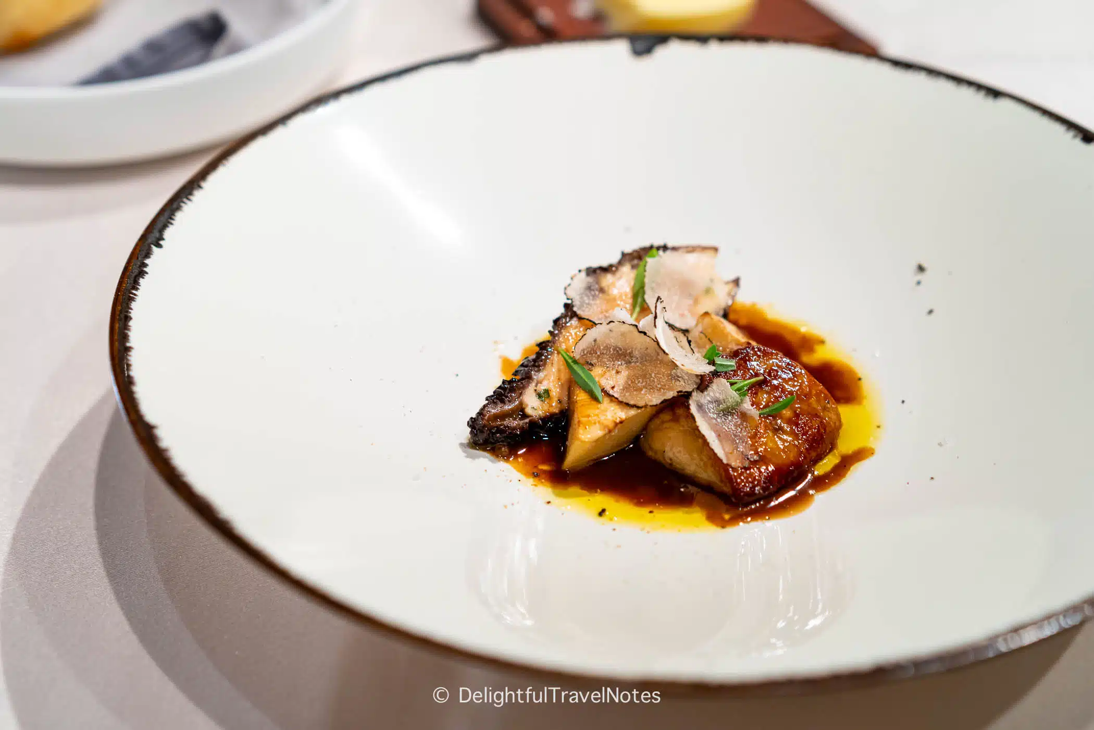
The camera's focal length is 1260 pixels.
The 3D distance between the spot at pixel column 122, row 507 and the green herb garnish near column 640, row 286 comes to 0.146 metres.
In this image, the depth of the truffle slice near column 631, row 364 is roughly 0.321 metres.
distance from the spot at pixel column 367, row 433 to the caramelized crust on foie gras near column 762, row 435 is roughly 0.097 metres
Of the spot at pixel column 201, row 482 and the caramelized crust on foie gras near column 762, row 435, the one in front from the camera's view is the spot at pixel column 201, row 482.
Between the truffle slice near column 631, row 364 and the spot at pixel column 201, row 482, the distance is 0.114 metres.
